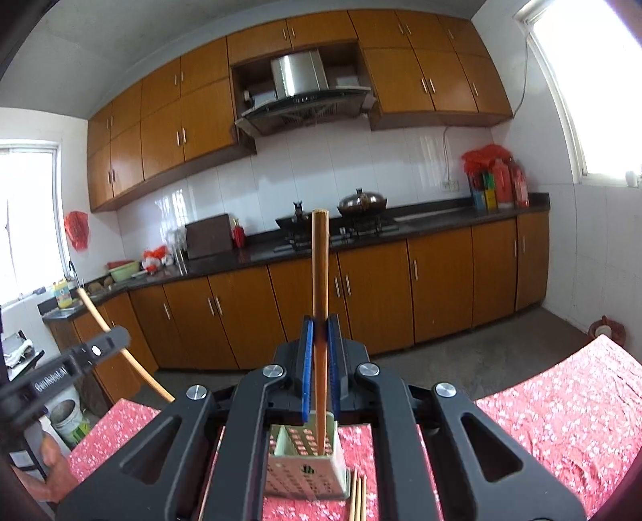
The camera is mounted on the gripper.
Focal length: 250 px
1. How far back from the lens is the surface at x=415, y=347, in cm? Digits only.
145.9
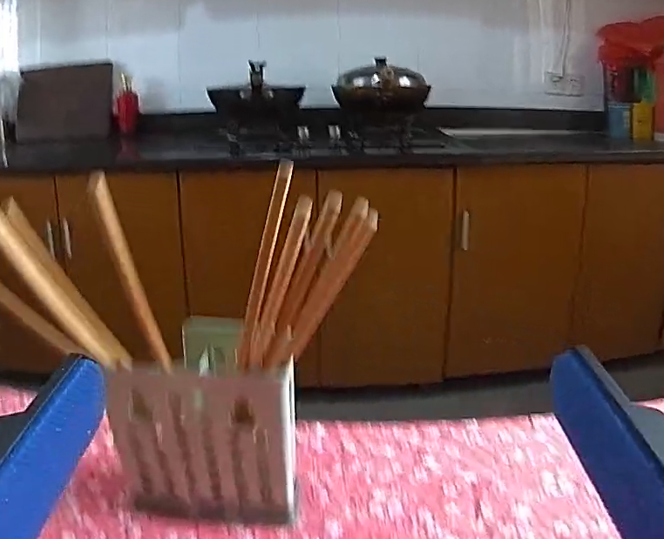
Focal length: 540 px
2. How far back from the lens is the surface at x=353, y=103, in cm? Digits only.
159.4
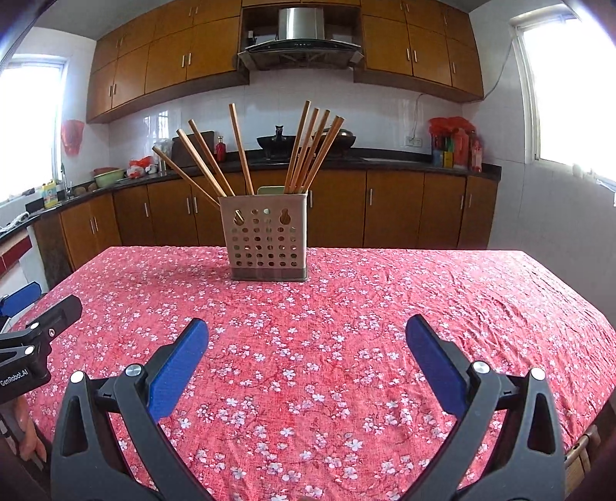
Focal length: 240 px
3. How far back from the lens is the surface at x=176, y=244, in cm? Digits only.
155.1
